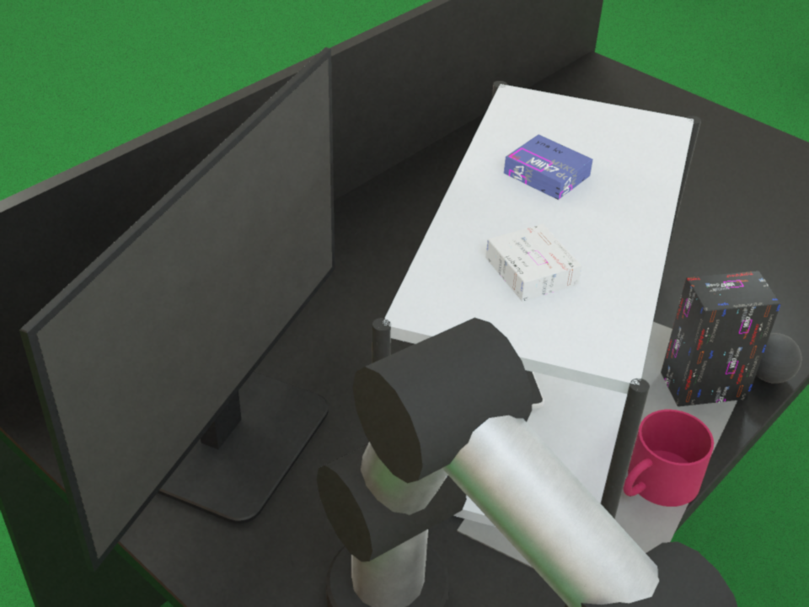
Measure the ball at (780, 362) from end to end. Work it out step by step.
Physical size ≈ 6.4 cm
Opposite edges: (773, 383), (789, 337)
Apparent size = √((789 - 773)² + (383 - 337)²) = 49 px
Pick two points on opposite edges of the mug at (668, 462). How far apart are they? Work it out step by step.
Physical size ≈ 11.5 cm
Opposite edges: (656, 503), (684, 411)
Apparent size = √((684 - 656)² + (503 - 411)²) = 96 px
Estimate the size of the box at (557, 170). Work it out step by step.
Physical size ≈ 8.8 cm
Opposite edges: (515, 150), (581, 182)
Apparent size = √((581 - 515)² + (182 - 150)²) = 73 px
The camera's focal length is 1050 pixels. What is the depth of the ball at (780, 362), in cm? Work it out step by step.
Distance = focal length × physical size / apparent size = 1050 × 6.4 / 49 = 137.1 cm
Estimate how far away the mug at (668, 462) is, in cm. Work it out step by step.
Distance = focal length × physical size / apparent size = 1050 × 11.5 / 96 = 125.8 cm
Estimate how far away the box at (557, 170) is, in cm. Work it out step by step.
Distance = focal length × physical size / apparent size = 1050 × 8.8 / 73 = 126.6 cm
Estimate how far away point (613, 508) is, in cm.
113.3
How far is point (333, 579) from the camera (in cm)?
112.9
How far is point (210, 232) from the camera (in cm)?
108.9
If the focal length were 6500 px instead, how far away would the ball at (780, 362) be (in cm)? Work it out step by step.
Distance = focal length × physical size / apparent size = 6500 × 6.4 / 49 = 849.0 cm
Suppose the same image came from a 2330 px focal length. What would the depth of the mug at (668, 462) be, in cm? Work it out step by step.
Distance = focal length × physical size / apparent size = 2330 × 11.5 / 96 = 279.1 cm
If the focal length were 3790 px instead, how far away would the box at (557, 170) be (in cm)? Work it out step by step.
Distance = focal length × physical size / apparent size = 3790 × 8.8 / 73 = 456.9 cm
